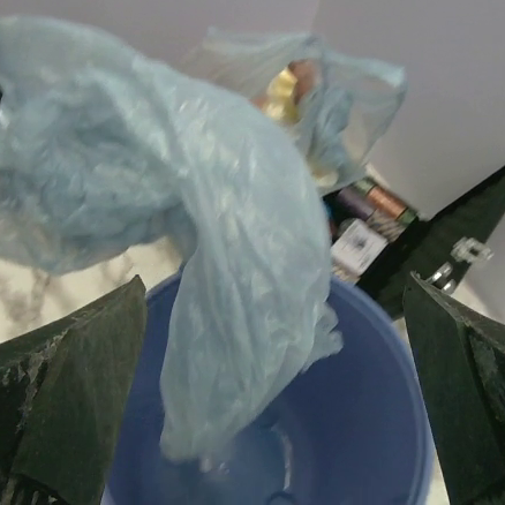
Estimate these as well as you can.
Is the blue trash bin at [344, 438] most distant from the right or left edge of the photo? Answer: left
Which half of the picture would contain the part of the blue trash bin at [344, 438], left or right, after a flip that keeps the top and bottom edges where they are? Answer: left
Left or right: which direction should I push the trash bag at [108, 152] to close its gap with the photo's centre line? Answer: right
